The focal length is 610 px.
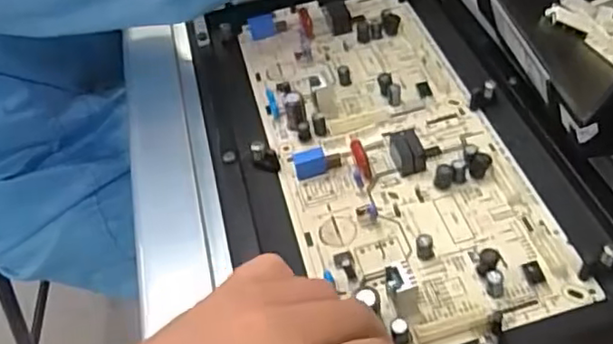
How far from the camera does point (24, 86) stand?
0.604 metres

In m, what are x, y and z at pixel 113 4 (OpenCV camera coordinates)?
(-0.126, -0.109, 0.407)

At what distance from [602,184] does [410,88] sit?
0.438 ft

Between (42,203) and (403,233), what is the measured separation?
44.3cm

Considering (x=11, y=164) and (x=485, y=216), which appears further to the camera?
(x=11, y=164)

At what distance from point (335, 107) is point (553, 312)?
182mm

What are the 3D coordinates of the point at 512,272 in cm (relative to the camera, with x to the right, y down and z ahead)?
(10.1, 4.9, 29.5)

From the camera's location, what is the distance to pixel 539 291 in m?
0.287

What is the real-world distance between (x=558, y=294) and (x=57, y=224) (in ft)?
1.711

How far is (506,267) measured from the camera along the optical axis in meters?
0.297

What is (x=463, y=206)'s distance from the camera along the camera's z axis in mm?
327

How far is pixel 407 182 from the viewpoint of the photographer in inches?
13.52

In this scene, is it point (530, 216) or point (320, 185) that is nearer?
point (530, 216)

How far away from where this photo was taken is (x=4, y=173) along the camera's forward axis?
0.611 m

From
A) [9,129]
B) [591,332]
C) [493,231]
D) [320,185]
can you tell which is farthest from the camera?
[9,129]

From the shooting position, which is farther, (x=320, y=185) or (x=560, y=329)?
(x=320, y=185)

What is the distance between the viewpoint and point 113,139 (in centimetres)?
66.6

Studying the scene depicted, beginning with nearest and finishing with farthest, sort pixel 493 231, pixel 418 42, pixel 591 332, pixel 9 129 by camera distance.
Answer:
pixel 591 332 → pixel 493 231 → pixel 418 42 → pixel 9 129

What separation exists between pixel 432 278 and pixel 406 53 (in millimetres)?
181

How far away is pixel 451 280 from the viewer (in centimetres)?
29.8

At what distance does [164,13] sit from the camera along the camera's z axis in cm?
42.3

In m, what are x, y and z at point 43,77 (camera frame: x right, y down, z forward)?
(-0.260, -0.094, 0.620)

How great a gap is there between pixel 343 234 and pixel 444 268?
2.22 inches
